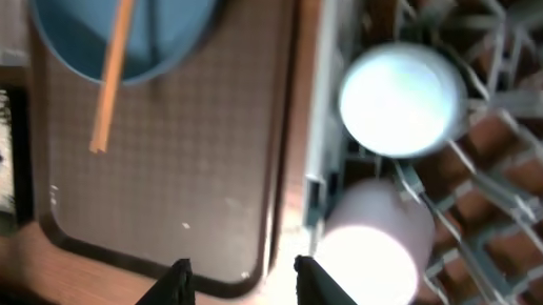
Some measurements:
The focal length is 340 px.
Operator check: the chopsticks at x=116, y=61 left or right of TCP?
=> left
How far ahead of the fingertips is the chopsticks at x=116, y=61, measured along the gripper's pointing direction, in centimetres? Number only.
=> 23.1
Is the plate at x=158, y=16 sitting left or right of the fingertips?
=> left
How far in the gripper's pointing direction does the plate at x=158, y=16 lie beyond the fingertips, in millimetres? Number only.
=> 284
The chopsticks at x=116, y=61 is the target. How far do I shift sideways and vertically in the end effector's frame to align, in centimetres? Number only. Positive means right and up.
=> -10.7, 2.7
